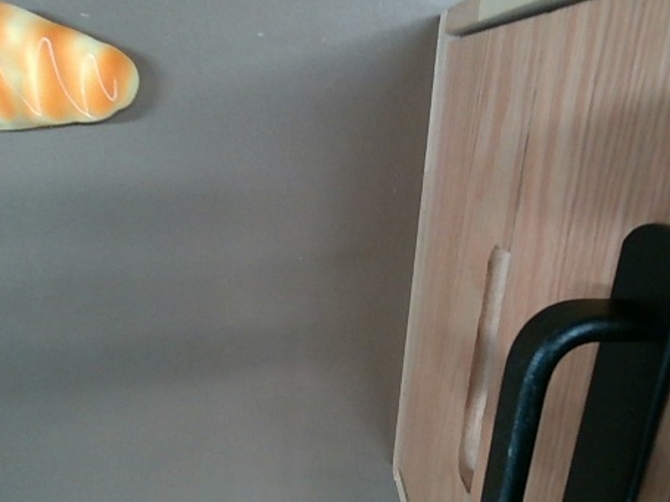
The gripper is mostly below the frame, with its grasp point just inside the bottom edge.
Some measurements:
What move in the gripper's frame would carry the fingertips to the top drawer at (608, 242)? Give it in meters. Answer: right 0.075, then up 0.070, then forward 0.014
